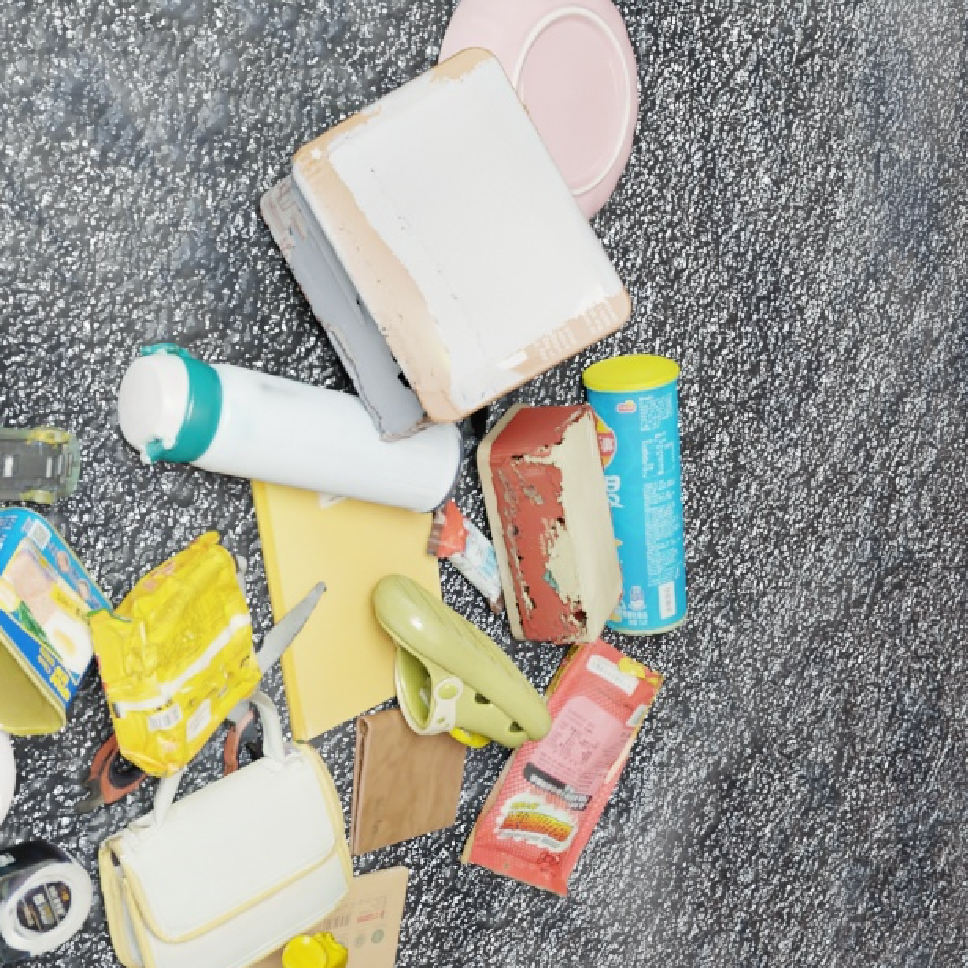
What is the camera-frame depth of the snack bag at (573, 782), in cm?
116.6
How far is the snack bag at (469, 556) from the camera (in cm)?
105.3
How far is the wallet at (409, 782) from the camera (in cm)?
107.9
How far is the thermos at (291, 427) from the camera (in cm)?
89.3
